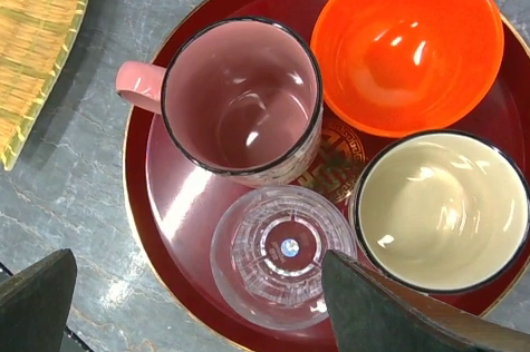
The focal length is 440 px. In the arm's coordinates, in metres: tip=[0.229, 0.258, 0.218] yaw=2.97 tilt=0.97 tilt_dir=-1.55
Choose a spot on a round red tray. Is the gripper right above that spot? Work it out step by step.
Round red tray: at (176, 203)
Going straight down, the gripper lands at: (267, 244)
Gap right in the picture ≈ -0.075 m
Gap up in the picture ≈ 0.033 m
Picture right, in the arm's axes = (cos(yaw), sin(yaw)) = (cos(2.97), sin(2.97)) = (-0.985, 0.171)
Picture up, in the arm's axes = (-sin(yaw), cos(yaw)) = (-0.171, -0.985)
Move = gap right · picture right + gap up · picture up = -0.075 · (-0.985, 0.171) + 0.033 · (-0.171, -0.985) = (0.068, -0.045) m
Goal = tip + move = (0.229, 0.258) + (0.068, -0.045) = (0.297, 0.213) m
Distance to move = √(0.068² + (-0.045)²) = 0.082 m
Lined up (within 0.02 m)? 0.082 ≥ 0.02, so no
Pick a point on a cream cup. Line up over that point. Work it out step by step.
Cream cup: at (442, 204)
Going straight down, the gripper lands at: (267, 244)
Gap right in the picture ≈ 0.122 m
Gap up in the picture ≈ 0.028 m
Picture right, in the arm's axes = (cos(yaw), sin(yaw)) = (cos(2.97), sin(2.97)) = (-0.985, 0.171)
Picture up, in the arm's axes = (-sin(yaw), cos(yaw)) = (-0.171, -0.985)
Move = gap right · picture right + gap up · picture up = 0.122 · (-0.985, 0.171) + 0.028 · (-0.171, -0.985) = (-0.125, -0.007) m
Goal = tip + move = (0.229, 0.258) + (-0.125, -0.007) = (0.104, 0.251) m
Distance to move = √((-0.125)² + (-0.007)²) = 0.125 m
Lined up before the move (within 0.02 m)? 0.125 ≥ 0.02, so no
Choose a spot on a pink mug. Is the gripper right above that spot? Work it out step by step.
Pink mug: at (235, 97)
Going straight down, the gripper lands at: (267, 244)
Gap right in the picture ≈ -0.020 m
Gap up in the picture ≈ 0.110 m
Picture right, in the arm's axes = (cos(yaw), sin(yaw)) = (cos(2.97), sin(2.97)) = (-0.985, 0.171)
Picture up, in the arm's axes = (-sin(yaw), cos(yaw)) = (-0.171, -0.985)
Move = gap right · picture right + gap up · picture up = -0.020 · (-0.985, 0.171) + 0.110 · (-0.171, -0.985) = (0.001, -0.112) m
Goal = tip + move = (0.229, 0.258) + (0.001, -0.112) = (0.230, 0.146) m
Distance to move = √(0.001² + (-0.112)²) = 0.112 m
Lined up (within 0.02 m)? 0.112 ≥ 0.02, so no
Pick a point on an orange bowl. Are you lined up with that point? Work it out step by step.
Orange bowl: at (407, 39)
Going straight down, the gripper lands at: (267, 244)
Gap right in the picture ≈ 0.099 m
Gap up in the picture ≈ 0.137 m
Picture right, in the arm's axes = (cos(yaw), sin(yaw)) = (cos(2.97), sin(2.97)) = (-0.985, 0.171)
Picture up, in the arm's axes = (-sin(yaw), cos(yaw)) = (-0.171, -0.985)
Move = gap right · picture right + gap up · picture up = 0.099 · (-0.985, 0.171) + 0.137 · (-0.171, -0.985) = (-0.121, -0.118) m
Goal = tip + move = (0.229, 0.258) + (-0.121, -0.118) = (0.108, 0.140) m
Distance to move = √((-0.121)² + (-0.118)²) = 0.169 m
Lined up (within 0.02 m)? 0.169 ≥ 0.02, so no
